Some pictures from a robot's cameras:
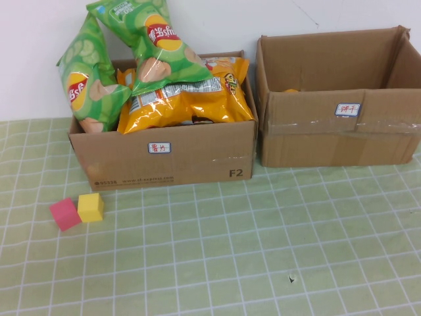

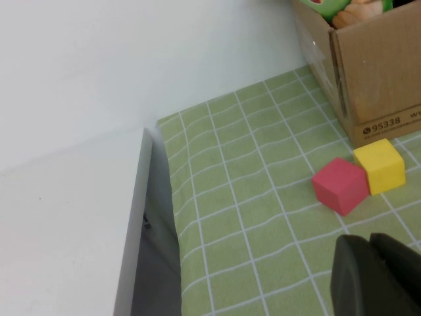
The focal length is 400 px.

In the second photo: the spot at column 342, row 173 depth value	0.423 meters
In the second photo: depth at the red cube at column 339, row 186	0.412 meters
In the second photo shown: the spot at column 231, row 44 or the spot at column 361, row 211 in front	the spot at column 361, row 211
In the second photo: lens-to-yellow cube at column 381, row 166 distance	0.412 meters
